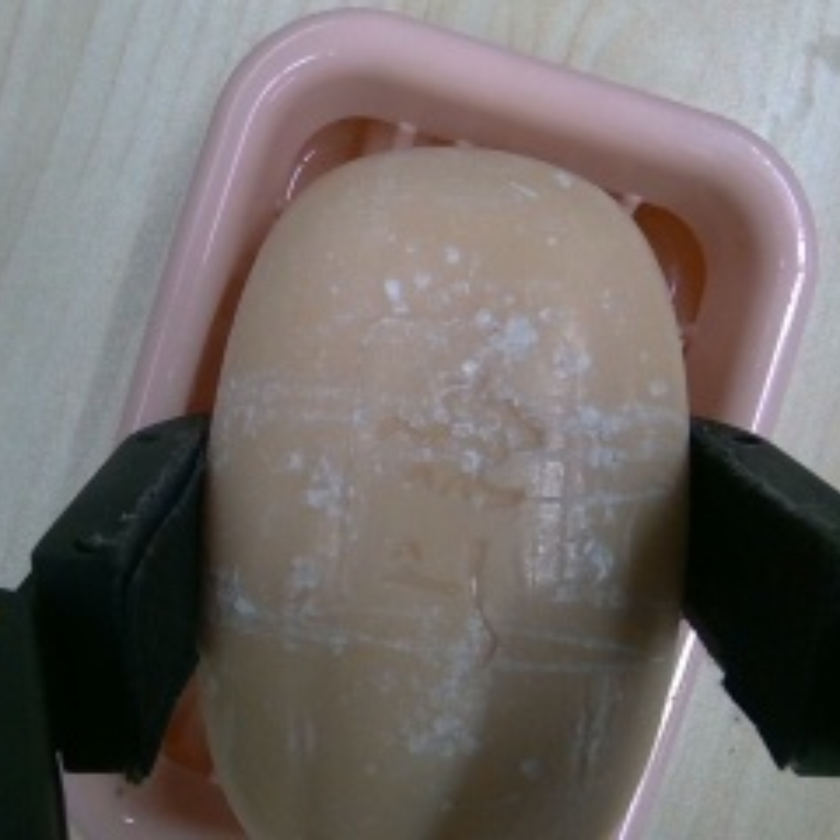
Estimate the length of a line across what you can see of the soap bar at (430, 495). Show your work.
True size ≈ 5.0 cm
Opposite edges: (207, 487), (683, 505)
Size in pixels = √((683 − 207)² + (505 − 487)²) = 476 px
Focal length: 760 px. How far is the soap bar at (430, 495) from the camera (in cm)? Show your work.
Depth = focal length × true size / size in pixels = 760 × 5.0 / 476 = 8.0 cm
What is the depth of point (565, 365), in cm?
7.4
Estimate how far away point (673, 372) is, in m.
0.08
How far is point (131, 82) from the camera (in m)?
0.13
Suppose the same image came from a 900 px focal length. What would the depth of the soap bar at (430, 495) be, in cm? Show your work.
Depth = focal length × true size / size in pixels = 900 × 5.0 / 476 = 9.5 cm
